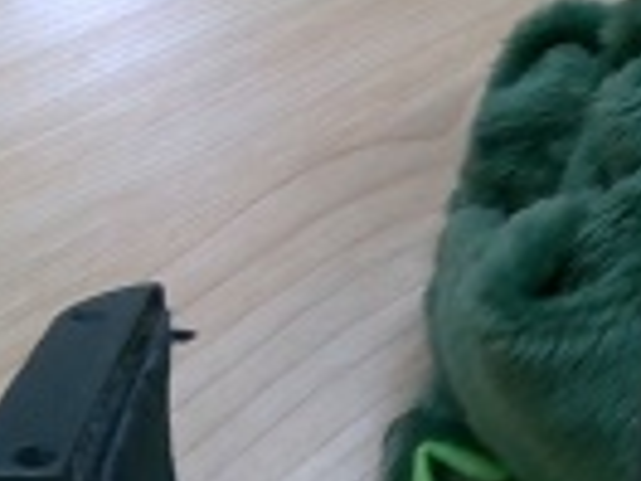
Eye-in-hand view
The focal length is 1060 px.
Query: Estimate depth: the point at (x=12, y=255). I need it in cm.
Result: 23.8 centimetres
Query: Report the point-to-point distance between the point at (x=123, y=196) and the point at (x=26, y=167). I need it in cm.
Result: 2.5 centimetres
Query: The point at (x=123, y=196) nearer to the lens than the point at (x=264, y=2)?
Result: yes
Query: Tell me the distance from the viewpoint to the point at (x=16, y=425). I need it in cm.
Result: 7.8 centimetres
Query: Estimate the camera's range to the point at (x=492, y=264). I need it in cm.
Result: 17.1 centimetres
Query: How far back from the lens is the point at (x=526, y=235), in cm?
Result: 16.9 centimetres
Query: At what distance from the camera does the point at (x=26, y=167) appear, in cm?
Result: 25.5 centimetres
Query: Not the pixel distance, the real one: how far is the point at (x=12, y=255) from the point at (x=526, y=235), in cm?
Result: 12.4 centimetres
